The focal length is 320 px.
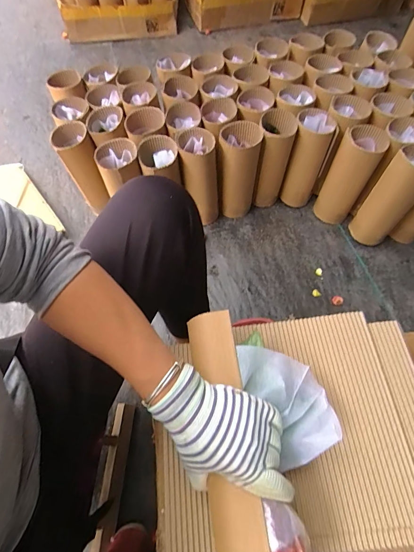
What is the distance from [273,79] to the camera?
827 millimetres

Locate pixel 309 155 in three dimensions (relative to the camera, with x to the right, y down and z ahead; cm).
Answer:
(24.8, -29.2, 78.6)

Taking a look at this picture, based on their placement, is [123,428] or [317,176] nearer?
[123,428]

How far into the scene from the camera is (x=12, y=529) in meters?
0.311

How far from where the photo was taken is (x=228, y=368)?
1.246ft

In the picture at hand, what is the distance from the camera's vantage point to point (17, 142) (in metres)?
1.084

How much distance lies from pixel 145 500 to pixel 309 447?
17.77 inches

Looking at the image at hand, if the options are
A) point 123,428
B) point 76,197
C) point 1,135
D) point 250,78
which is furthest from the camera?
point 1,135

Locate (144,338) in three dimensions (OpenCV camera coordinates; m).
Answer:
(-0.063, 0.063, 0.324)

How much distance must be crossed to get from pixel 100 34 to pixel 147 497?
1.635 metres

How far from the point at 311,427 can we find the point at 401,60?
3.093ft

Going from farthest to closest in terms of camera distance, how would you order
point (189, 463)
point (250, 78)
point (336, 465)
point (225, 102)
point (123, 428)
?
1. point (250, 78)
2. point (225, 102)
3. point (123, 428)
4. point (336, 465)
5. point (189, 463)

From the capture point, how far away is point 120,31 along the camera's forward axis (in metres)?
1.321

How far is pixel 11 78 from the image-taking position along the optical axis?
50.10 inches

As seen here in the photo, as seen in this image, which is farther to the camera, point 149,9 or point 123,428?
point 149,9

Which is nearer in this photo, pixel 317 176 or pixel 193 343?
pixel 193 343

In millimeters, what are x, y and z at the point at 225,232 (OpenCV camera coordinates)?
(52, -120, 897)

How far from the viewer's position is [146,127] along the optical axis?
77.3 cm

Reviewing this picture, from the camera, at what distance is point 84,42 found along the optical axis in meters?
1.360

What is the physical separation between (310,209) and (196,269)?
0.597 meters

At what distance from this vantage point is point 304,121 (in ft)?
2.498

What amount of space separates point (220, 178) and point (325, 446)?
649mm

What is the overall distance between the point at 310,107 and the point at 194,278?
1.862 feet
